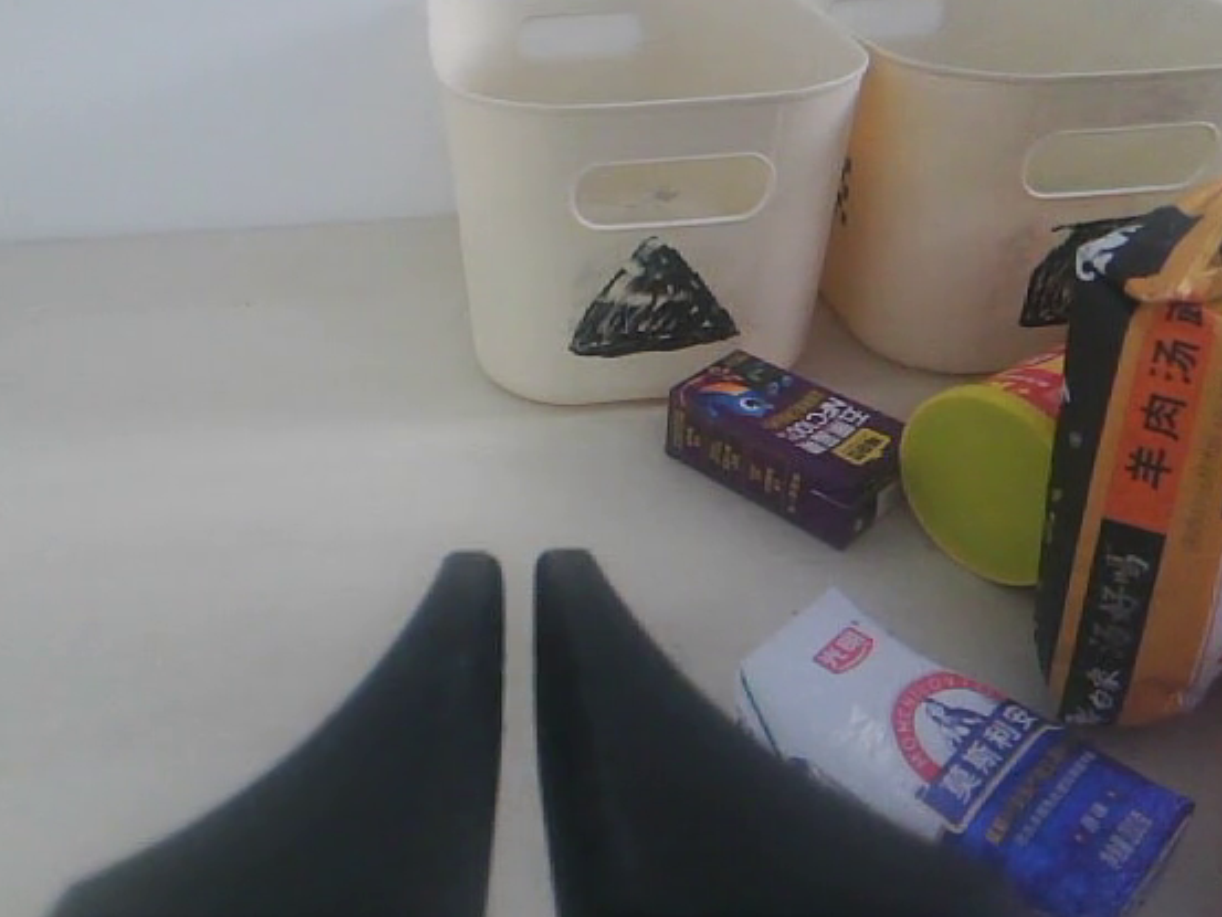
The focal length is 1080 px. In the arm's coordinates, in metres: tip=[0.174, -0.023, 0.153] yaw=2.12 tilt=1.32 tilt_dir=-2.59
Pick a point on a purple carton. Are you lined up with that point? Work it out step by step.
Purple carton: at (803, 449)
Spot straight below the gripper: below the picture
Gap right in the picture ≈ 0.099 m
Gap up in the picture ≈ 0.233 m
Picture right, in the arm's axes = (cos(yaw), sin(yaw)) = (cos(2.12), sin(2.12)) = (-0.522, 0.853)
Picture up, in the arm's axes = (-sin(yaw), cos(yaw)) = (-0.853, -0.522)
Move = gap right * picture right + gap up * picture up = 0.099 * (-0.522, 0.853) + 0.233 * (-0.853, -0.522) = (-0.250, -0.037) m
New position = tip + move = (0.174, -0.023) + (-0.250, -0.037) = (-0.076, -0.060) m
Distance to move = sqrt((-0.250)^2 + (-0.037)^2) = 0.253 m
Lined up (within 0.02 m)? 0.253 >= 0.02, so no
